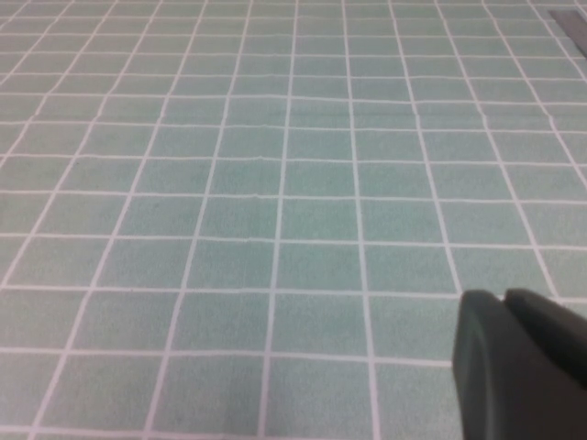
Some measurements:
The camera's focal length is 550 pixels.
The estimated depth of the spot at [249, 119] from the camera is 43.9cm.
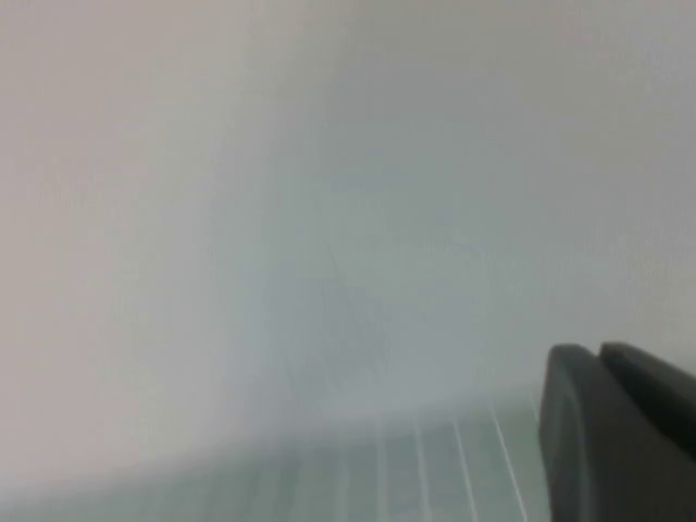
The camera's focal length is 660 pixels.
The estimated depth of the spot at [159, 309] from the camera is 67.2cm.
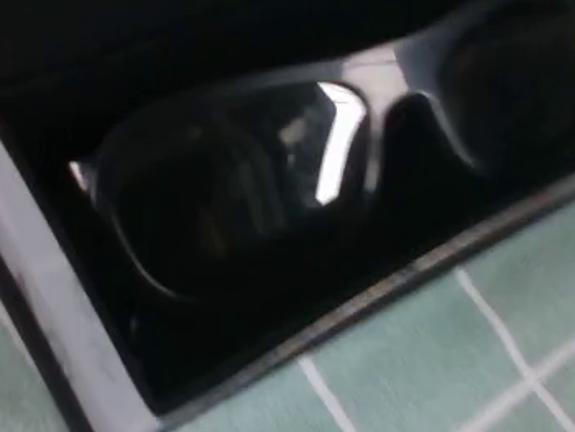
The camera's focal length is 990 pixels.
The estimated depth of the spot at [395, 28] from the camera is 21.1cm.
